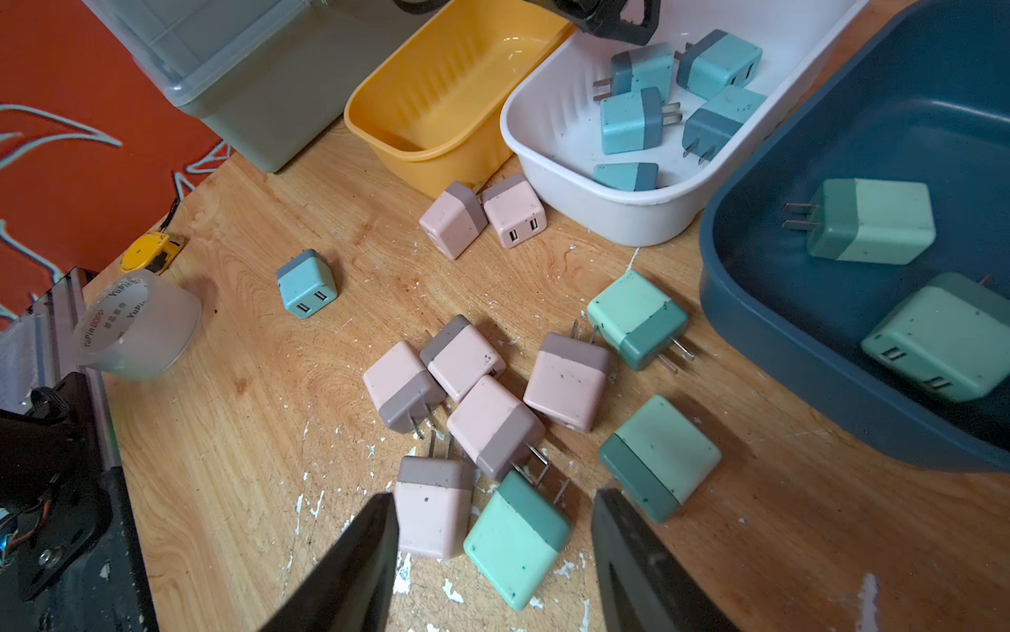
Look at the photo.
> For a two-finger grasp, how wide is the mint green plug? I need it in m.
About 0.040 m.
> Which is the closer of the two, the tape roll or the mint green plug?
The mint green plug.
